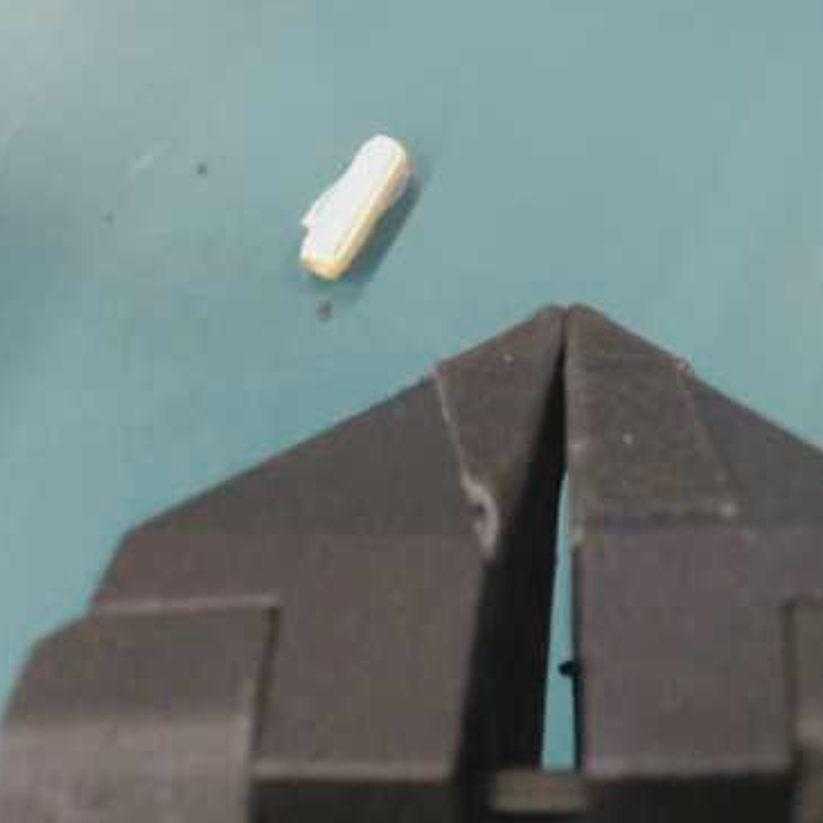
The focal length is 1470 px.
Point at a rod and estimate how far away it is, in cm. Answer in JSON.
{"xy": [355, 206], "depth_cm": 22.3}
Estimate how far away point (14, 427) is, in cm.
20.5
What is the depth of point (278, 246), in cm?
22.4
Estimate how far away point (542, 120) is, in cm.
24.2
